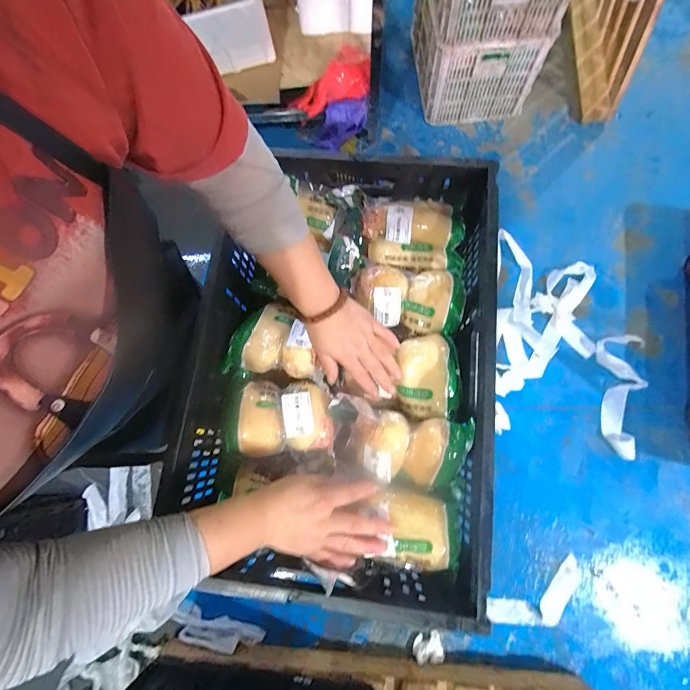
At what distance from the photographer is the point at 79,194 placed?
0.21m

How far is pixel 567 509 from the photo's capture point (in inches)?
46.40

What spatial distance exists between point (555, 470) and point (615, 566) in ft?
1.06

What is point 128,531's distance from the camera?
0.34 m

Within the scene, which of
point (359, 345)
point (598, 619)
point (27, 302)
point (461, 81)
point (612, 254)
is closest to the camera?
point (27, 302)

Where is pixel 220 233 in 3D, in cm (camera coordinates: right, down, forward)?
(-17.4, -15.6, 50.3)

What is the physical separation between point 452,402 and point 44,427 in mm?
459

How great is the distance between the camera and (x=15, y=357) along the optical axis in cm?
20.9

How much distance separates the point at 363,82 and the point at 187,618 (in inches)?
82.94

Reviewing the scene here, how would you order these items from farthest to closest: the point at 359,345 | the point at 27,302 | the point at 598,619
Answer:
the point at 598,619, the point at 359,345, the point at 27,302

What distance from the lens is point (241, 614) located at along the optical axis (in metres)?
1.18

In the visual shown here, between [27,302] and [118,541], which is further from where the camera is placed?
[118,541]

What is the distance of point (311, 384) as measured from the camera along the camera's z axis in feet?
1.75

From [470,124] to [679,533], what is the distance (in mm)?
1846

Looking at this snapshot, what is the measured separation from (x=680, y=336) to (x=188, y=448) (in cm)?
168.5

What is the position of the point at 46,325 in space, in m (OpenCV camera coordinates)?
(-0.180, -0.012, 0.217)

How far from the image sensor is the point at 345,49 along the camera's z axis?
1.56 metres

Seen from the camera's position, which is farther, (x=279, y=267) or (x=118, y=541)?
(x=279, y=267)

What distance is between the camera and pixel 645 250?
1.43 metres

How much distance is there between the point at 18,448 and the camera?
0.21m

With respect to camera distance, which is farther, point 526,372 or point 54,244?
point 526,372

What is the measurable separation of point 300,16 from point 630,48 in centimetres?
152.4

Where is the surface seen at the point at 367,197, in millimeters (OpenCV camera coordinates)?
(38, -251, 611)
